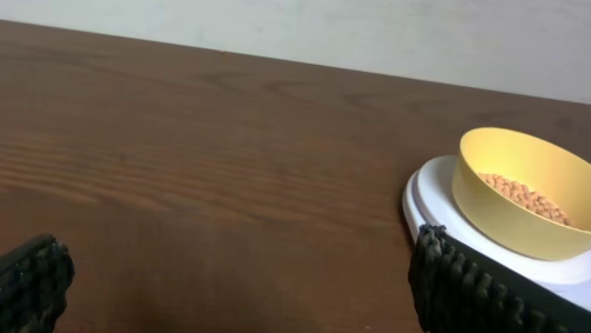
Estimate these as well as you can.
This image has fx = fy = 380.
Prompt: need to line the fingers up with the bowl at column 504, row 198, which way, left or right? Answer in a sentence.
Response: To bring the tool in line with the bowl at column 504, row 198, nudge it right.

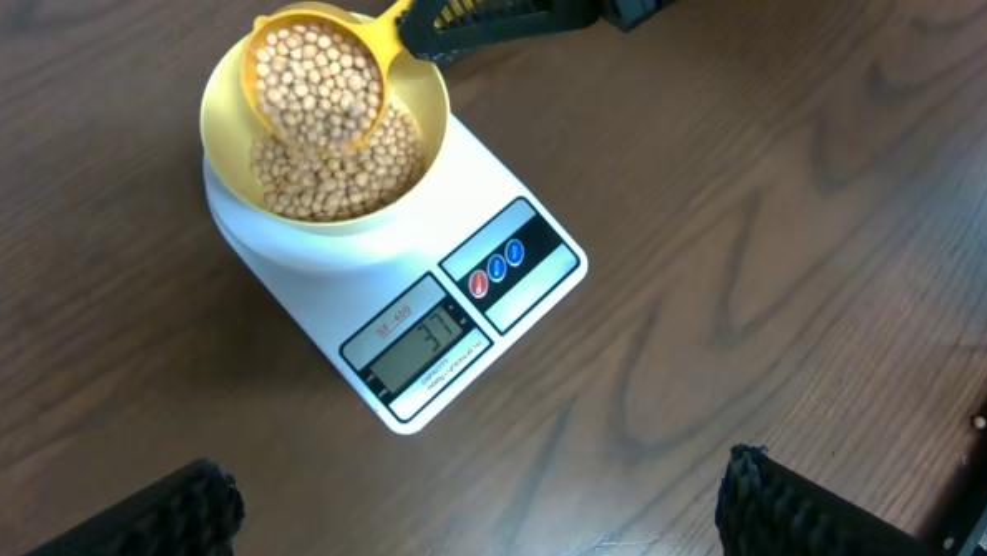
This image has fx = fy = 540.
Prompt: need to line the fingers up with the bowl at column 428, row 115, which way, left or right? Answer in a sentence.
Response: To bring the tool in line with the bowl at column 428, row 115, nudge it left.

